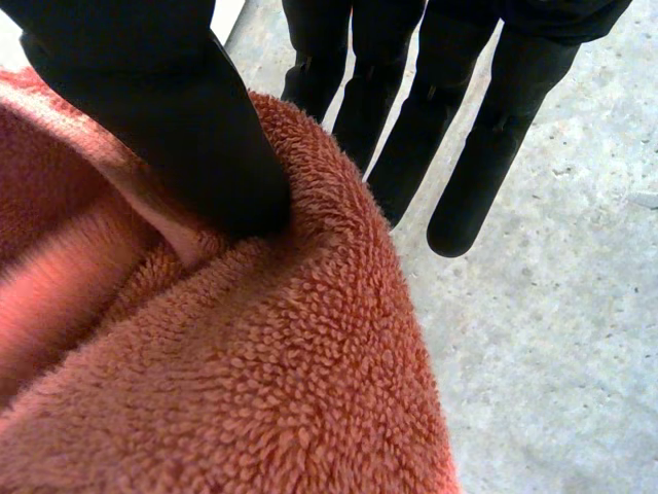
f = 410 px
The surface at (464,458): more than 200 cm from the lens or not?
no
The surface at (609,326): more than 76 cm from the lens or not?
no
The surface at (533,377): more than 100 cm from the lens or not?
no
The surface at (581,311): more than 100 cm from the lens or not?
no
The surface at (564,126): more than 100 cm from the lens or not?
no
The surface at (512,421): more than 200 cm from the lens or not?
no
